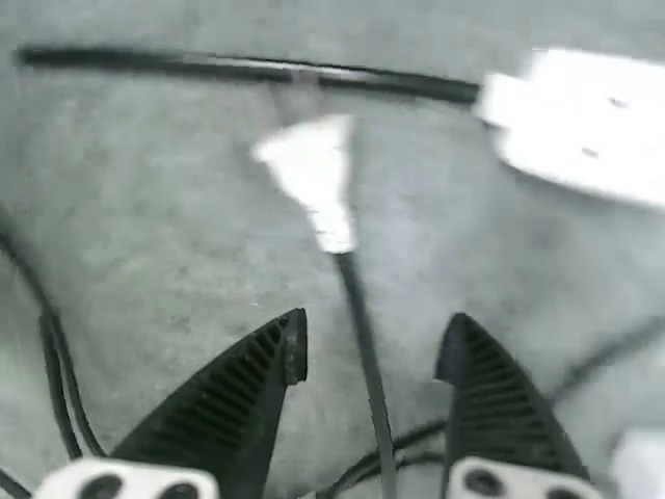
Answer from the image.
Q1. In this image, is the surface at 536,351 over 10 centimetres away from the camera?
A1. yes

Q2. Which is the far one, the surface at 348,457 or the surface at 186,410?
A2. surface at 348,457

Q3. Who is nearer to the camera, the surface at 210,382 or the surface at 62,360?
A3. surface at 210,382

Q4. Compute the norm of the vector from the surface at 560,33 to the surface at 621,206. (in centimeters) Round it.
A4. 6

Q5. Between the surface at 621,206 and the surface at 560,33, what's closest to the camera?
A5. surface at 560,33

